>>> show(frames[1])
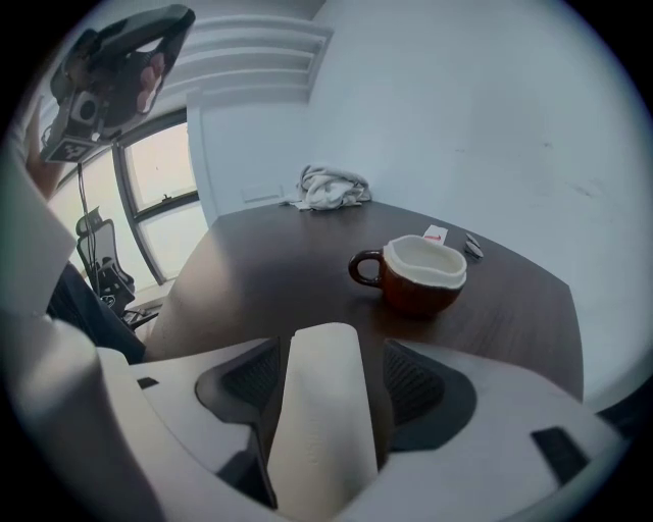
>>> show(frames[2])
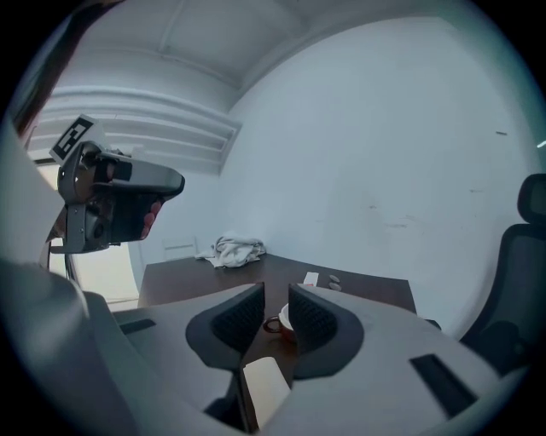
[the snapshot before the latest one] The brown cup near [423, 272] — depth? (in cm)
~13.5 cm
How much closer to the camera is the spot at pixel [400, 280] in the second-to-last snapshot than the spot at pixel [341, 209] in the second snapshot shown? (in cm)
48.8 cm
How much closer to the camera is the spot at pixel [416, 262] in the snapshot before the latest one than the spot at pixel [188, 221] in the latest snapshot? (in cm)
129.9 cm
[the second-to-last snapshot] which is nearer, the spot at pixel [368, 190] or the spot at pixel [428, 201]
the spot at pixel [428, 201]
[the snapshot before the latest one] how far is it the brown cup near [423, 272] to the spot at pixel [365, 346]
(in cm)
~9.6 cm
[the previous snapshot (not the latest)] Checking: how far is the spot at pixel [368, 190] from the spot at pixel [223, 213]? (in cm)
~140.0 cm
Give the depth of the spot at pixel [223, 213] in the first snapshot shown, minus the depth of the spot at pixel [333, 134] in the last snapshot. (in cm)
72.0 cm
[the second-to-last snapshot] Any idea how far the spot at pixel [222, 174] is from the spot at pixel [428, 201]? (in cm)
~168.4 cm
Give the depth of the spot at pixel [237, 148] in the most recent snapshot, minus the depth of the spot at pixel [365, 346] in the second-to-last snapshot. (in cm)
126.3 cm
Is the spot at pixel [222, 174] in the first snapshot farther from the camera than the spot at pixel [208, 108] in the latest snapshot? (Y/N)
Y
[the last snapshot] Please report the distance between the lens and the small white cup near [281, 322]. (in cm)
~24.6 cm
